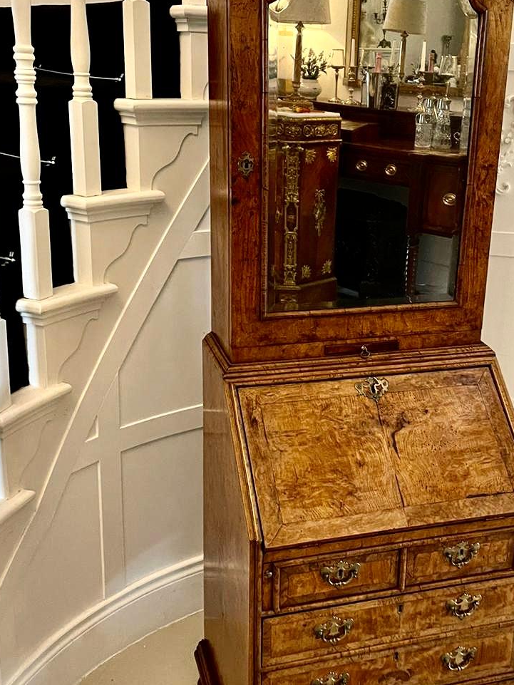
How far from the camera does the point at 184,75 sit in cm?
187

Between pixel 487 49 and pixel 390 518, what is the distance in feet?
3.03

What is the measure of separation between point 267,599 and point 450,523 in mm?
379

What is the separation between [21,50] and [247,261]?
601 millimetres

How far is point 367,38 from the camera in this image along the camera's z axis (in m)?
1.52

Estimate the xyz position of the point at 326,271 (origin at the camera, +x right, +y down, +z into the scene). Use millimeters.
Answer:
(139, -140, 1607)

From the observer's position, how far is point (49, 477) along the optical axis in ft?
6.20

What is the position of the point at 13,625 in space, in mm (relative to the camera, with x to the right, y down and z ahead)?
(-538, 627, 1860)

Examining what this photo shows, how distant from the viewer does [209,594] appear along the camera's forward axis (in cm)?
197

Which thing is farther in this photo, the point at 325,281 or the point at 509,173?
the point at 509,173

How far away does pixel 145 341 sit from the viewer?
2.05 metres

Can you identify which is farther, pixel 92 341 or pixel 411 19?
pixel 92 341

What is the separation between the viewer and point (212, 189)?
1.71 meters

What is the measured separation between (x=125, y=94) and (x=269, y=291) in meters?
0.68

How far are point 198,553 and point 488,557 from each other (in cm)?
98

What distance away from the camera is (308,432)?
156cm

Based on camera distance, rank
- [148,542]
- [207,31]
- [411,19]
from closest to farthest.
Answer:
[411,19] → [207,31] → [148,542]

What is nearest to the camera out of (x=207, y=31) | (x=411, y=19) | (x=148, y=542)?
(x=411, y=19)

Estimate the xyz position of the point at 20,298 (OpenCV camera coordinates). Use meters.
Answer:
(-0.53, -0.10, 1.88)

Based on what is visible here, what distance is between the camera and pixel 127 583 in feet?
7.25

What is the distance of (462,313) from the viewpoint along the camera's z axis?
1697mm

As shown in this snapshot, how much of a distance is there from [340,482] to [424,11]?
91cm
